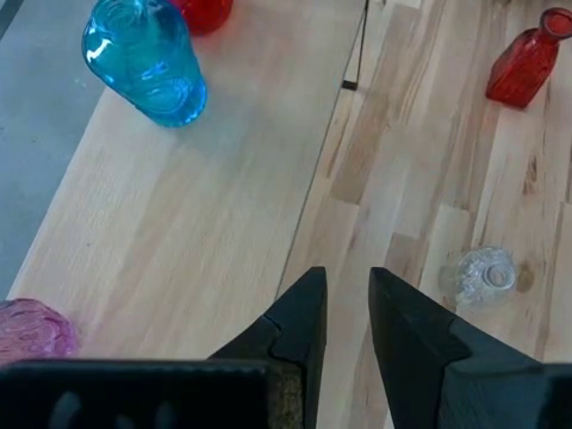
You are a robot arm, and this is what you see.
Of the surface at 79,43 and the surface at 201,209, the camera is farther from the surface at 79,43.
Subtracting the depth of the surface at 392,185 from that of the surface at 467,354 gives -390 millimeters.
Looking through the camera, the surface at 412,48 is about 491 millimeters away.
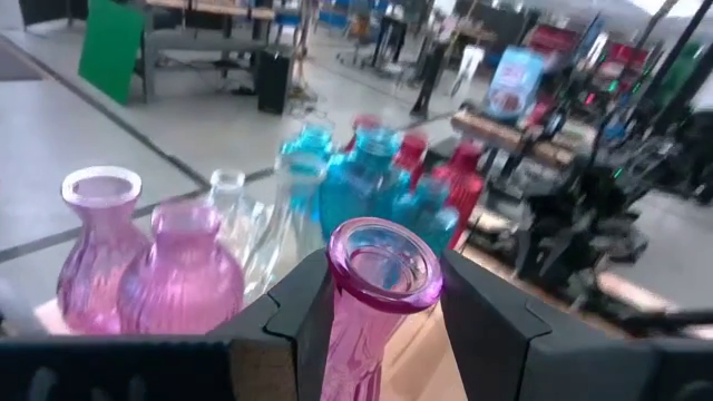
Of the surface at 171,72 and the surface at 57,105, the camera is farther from the surface at 171,72.
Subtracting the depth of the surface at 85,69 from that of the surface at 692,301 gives -566 millimeters.
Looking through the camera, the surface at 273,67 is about 3274 millimeters away.
